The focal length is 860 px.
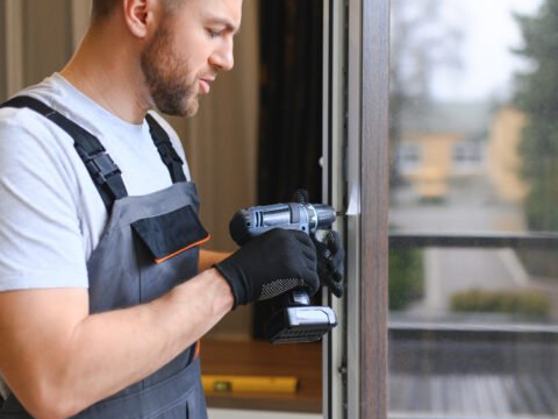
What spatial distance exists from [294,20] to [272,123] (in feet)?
1.11

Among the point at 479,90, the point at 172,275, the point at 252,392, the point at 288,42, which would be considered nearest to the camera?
the point at 172,275

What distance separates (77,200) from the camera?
41.3 inches

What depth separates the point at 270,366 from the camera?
8.36 ft

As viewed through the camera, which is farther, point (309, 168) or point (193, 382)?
point (309, 168)

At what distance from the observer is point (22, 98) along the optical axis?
1078 mm

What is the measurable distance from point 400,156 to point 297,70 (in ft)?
4.82

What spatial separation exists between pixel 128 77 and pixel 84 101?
2.6 inches

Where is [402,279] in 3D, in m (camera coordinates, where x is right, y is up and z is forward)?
(0.19, -0.11, 1.34)

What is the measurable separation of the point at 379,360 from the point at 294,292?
0.57 ft

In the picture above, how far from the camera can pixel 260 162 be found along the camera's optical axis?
9.17 feet

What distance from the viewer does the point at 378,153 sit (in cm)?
120

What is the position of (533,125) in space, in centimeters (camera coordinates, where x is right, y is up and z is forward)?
(45, 15, 149)

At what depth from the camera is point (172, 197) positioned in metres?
1.21

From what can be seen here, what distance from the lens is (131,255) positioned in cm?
112

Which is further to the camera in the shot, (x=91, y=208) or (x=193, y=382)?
(x=193, y=382)

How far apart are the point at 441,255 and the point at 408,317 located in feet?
0.40

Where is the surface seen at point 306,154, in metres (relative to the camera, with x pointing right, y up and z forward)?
(0.09, 0.18, 2.75)

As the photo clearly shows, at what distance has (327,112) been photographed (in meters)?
1.21

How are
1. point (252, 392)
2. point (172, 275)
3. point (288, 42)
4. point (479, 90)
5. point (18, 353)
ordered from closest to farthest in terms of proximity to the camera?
point (18, 353) → point (172, 275) → point (479, 90) → point (252, 392) → point (288, 42)

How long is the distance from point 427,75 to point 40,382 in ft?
2.42

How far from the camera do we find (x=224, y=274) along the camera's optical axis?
1.10m

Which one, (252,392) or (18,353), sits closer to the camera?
(18,353)
